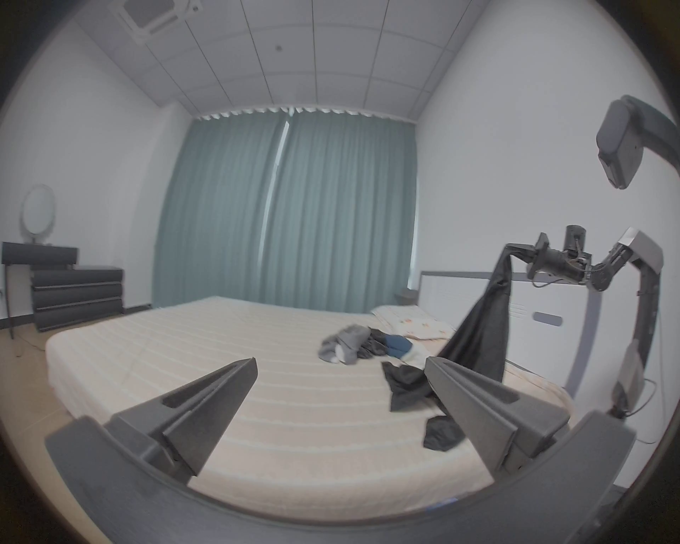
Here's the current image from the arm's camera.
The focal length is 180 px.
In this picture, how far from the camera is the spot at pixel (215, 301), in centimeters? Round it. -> Roughly 140 centimeters.
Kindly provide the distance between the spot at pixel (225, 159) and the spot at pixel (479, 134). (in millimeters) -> Estimated: 2677 millimeters.
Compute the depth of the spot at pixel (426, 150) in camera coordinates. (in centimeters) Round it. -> 175 centimeters from the camera.
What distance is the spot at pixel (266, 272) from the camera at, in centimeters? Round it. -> It's about 193 centimeters away.
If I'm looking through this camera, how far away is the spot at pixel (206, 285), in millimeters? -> Its depth is about 1884 millimeters.
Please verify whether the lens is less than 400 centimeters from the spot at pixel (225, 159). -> Yes.
